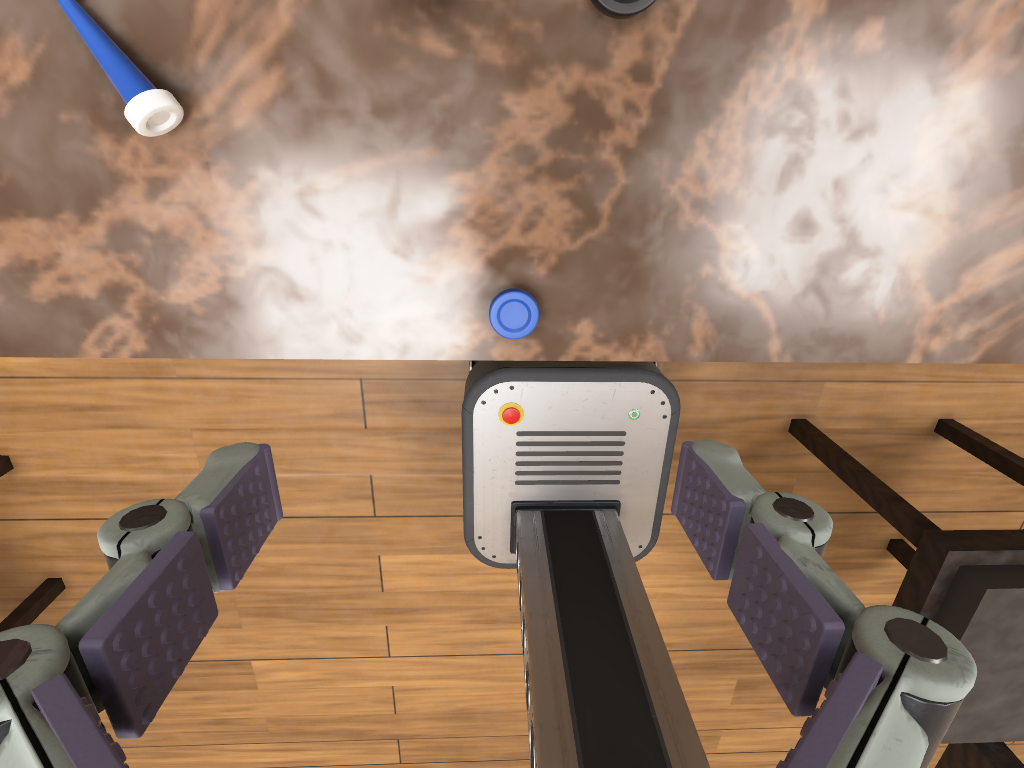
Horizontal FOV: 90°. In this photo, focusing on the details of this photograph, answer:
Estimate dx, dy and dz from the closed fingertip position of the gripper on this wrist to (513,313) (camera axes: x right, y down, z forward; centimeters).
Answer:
(0.9, -7.1, 19.3)

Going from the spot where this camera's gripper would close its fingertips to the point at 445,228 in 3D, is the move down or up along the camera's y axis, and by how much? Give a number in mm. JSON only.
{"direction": "up", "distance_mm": 121}

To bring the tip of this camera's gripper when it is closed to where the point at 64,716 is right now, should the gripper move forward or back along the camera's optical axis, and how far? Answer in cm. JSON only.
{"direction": "back", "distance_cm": 7.2}

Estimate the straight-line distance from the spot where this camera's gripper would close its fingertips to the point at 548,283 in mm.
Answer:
218

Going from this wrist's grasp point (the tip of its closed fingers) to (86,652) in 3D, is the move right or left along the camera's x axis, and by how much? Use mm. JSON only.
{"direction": "left", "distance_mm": 54}

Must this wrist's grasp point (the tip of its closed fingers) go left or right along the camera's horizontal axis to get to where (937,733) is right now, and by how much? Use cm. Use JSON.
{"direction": "right", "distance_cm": 7.1}

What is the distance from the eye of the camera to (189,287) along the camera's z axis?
0.324 m

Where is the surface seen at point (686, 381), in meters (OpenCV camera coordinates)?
(0.413, -0.006, 1.209)

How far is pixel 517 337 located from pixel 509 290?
3.1 cm

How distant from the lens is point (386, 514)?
132.5 centimetres

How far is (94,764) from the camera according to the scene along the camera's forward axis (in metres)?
0.060

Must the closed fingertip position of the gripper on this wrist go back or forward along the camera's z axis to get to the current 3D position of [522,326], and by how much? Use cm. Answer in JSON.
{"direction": "forward", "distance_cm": 19.7}

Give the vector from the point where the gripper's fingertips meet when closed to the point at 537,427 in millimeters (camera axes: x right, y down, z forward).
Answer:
(56, 57, 821)

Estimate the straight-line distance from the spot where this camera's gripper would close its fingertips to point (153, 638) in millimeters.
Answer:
75

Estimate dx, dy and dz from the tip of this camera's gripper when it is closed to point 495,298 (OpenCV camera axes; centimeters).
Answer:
(-0.2, -8.0, 19.0)

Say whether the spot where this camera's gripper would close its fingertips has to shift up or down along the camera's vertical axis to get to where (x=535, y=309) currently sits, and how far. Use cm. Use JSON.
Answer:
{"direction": "up", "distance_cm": 7.3}

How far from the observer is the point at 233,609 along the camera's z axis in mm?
1433

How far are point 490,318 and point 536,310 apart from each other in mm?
30

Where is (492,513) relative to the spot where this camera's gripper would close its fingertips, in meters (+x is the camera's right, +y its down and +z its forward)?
(-0.031, 0.237, 0.896)

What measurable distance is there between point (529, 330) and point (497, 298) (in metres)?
0.030
